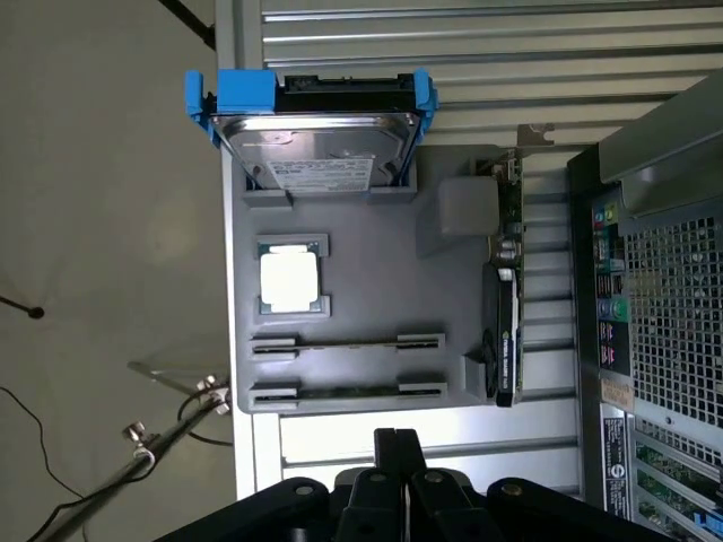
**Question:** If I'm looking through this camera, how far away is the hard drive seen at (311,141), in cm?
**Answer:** Its depth is about 22 cm.

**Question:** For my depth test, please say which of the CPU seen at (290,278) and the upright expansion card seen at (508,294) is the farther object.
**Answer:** The CPU is further away.

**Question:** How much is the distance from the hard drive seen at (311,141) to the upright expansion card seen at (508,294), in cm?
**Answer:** Around 15 cm, point to point.

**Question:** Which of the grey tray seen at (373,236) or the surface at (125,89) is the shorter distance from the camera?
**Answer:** Going with the grey tray seen at (373,236).

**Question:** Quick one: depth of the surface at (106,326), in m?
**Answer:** I'd estimate 1.20 m.

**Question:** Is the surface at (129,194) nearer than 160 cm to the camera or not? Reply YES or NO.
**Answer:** YES

